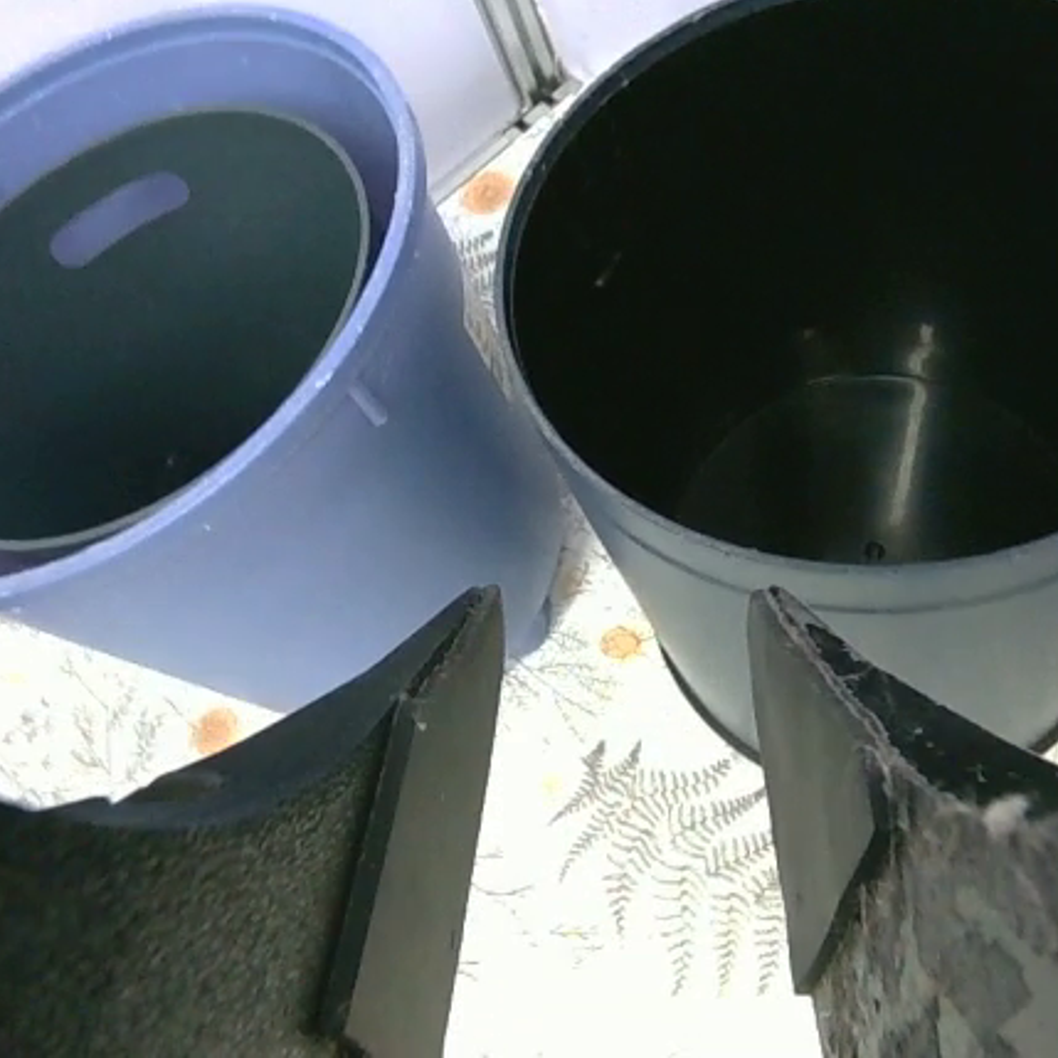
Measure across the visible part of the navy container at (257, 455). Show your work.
Physical size ≈ 25.7 cm
Edges: (197, 13), (197, 681)
Apparent size = 681 - 13 = 668 px
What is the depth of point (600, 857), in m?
0.46
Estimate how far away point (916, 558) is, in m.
0.47
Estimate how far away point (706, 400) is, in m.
0.50
